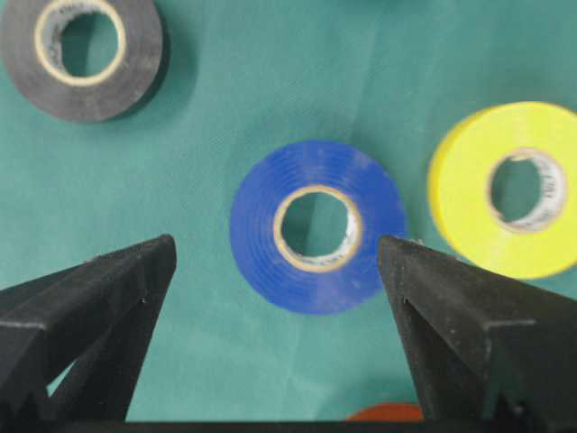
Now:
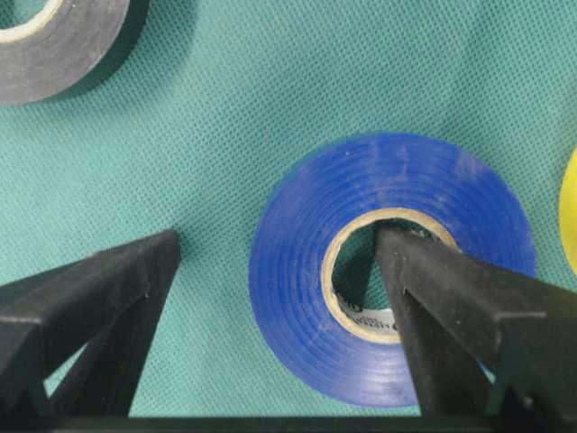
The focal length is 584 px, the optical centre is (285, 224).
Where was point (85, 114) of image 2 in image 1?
[128, 129]
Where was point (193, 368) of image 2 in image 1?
[193, 295]
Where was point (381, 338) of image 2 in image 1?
[313, 268]
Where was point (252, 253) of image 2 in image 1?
[231, 214]
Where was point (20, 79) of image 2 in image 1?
[93, 107]
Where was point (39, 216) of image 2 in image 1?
[96, 194]
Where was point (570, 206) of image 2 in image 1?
[431, 187]
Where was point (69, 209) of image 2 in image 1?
[116, 190]
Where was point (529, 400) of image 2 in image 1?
on the gripper
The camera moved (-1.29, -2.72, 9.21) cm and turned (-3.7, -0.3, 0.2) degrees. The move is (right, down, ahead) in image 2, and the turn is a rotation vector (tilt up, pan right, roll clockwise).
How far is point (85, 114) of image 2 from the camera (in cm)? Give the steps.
In image 1: (128, 129)
Lens distortion: small
With the camera's turn undone = (128, 129) rotated by (3.7, 0.3, -0.2) degrees = (129, 91)
Parallax in x = 129 - 85 = 44 px
Pixels from centre = 129 - 285 = -156 px
Depth = (focal length × move right - pixels from centre × move ahead) / parallax = (584 × (-1.29) - (-156) × 9.21) / 44 = (-753.36 - (-1436.76)) / 44 = 683.4 / 44 = 15.5 cm
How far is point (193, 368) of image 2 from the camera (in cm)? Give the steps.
In image 1: (193, 295)
Lens distortion: small
With the camera's turn undone = (193, 295) rotated by (3.7, 0.3, -0.2) degrees = (197, 257)
Parallax in y = 257 - 368 = -111 px
Pixels from centre = 257 - 224 = 33 px
Depth = (focal length × move down - pixels from centre × move ahead) / parallax = (584 × (-2.72) - 33 × 9.21) / (-111) = (-1588.48 - 303.93) / (-111) = -1892.41 / (-111) = 17.0 cm
